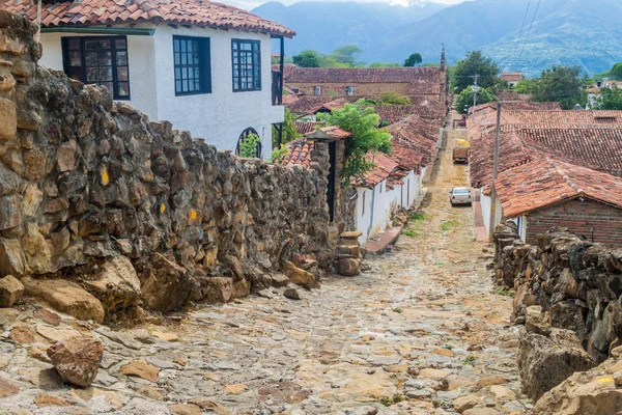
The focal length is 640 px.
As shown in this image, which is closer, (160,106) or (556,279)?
(556,279)

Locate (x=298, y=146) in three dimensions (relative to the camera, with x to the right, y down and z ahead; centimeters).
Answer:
(-32, -150, 1582)

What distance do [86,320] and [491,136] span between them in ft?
107

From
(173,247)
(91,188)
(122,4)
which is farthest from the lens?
(122,4)

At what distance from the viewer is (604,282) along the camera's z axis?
5.52 m

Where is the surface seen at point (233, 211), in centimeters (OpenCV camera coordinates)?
(-110, 5, 909)

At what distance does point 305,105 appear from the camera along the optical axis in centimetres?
5853

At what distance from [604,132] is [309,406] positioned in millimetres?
32091

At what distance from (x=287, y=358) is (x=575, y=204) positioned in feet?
35.2

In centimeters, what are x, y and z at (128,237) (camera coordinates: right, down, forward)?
(-179, 29, 625)

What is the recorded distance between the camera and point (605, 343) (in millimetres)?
5297

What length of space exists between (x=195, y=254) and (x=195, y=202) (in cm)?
64

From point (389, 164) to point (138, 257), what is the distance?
2105cm

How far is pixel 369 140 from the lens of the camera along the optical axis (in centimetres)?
1639

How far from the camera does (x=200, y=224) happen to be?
7.98 meters

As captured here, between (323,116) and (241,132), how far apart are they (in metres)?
2.51

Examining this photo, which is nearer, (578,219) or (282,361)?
(282,361)

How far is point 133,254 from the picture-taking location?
20.7 feet

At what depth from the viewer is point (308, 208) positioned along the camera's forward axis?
13469 millimetres

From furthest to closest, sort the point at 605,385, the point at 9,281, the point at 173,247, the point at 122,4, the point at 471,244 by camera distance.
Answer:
the point at 471,244 → the point at 122,4 → the point at 173,247 → the point at 9,281 → the point at 605,385

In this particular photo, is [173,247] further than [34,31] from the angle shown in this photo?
Yes

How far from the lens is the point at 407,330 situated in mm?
8742

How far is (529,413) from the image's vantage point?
4586 millimetres
